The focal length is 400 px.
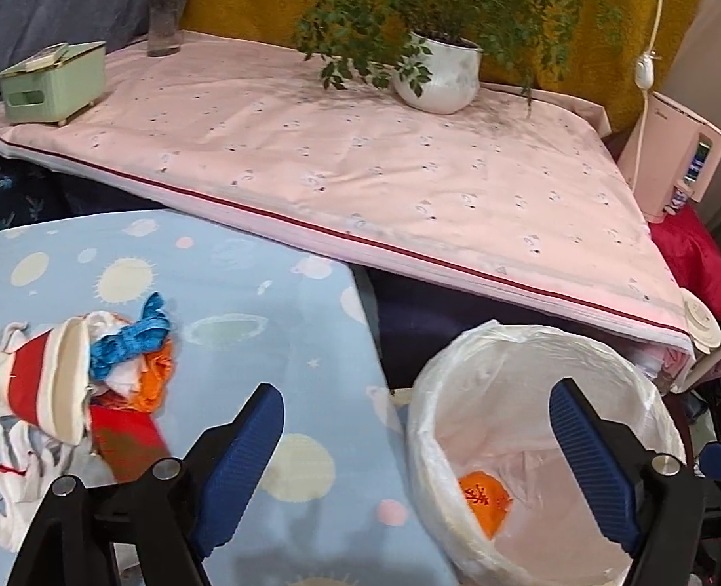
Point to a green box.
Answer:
(52, 80)

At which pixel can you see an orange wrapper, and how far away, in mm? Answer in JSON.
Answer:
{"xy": [484, 494], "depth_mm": 420}

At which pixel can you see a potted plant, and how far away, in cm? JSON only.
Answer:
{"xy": [438, 69], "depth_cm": 59.9}

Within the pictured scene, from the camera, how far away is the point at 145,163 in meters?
0.43

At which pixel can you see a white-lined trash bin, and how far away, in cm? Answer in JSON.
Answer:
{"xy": [432, 441], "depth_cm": 25.0}

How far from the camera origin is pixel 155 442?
235 millimetres

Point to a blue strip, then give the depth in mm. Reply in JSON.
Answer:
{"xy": [131, 337], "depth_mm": 262}

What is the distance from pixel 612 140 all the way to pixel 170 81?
3.204ft

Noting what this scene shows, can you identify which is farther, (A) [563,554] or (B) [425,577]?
(A) [563,554]

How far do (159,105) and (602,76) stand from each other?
0.91 m

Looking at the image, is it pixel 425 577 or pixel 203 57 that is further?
pixel 203 57

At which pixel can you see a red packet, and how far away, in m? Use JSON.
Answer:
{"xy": [127, 439], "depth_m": 0.216}

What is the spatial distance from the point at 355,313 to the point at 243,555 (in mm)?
228

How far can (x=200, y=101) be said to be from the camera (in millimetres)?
601

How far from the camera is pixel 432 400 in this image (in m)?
0.27

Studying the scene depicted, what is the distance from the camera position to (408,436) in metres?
0.27

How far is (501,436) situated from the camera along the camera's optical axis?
1.477ft

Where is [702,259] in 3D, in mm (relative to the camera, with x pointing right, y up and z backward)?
(682, 61, -595)

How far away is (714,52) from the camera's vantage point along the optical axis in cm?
48.6

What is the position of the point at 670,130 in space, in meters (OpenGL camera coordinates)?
(0.556, 0.296, -0.530)

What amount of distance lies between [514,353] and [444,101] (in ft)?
1.61

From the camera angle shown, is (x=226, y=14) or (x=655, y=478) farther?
(x=226, y=14)

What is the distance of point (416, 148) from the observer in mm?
549
